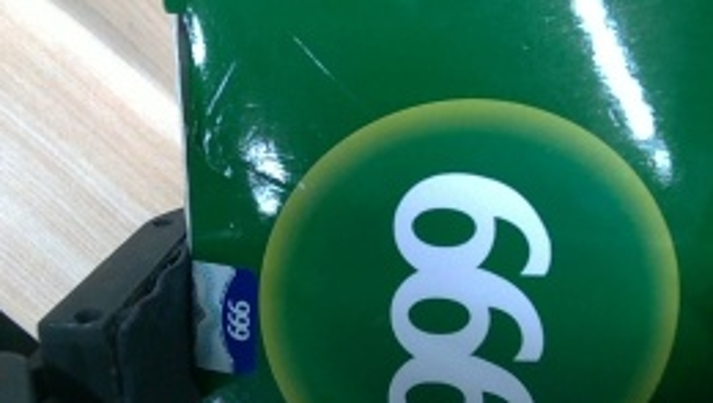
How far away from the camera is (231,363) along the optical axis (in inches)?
3.30

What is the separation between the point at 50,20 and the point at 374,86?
188 millimetres

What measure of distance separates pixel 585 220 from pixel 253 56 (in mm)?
48

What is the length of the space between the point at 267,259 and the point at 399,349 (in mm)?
21

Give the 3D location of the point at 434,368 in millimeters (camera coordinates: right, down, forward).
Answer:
(11, 23, 80)

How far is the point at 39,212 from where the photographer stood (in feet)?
0.723

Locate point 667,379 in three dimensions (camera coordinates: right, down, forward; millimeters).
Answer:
(43, 24, 79)

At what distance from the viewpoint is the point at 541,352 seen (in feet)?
0.258

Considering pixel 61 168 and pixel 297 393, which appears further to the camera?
pixel 61 168

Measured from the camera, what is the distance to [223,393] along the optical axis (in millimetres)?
85

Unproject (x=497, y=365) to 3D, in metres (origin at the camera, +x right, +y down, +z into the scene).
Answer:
(0.019, 0.022, 0.079)

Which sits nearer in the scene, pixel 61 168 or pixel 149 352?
pixel 149 352

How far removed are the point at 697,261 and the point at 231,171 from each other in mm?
63

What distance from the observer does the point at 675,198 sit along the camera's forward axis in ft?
0.245

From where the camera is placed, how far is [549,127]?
74mm

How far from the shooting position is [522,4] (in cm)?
7.2

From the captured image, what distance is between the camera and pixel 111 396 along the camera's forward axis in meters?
0.068

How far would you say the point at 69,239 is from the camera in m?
0.220

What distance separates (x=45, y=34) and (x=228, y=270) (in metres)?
0.180

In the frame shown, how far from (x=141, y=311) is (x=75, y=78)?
17.5 centimetres
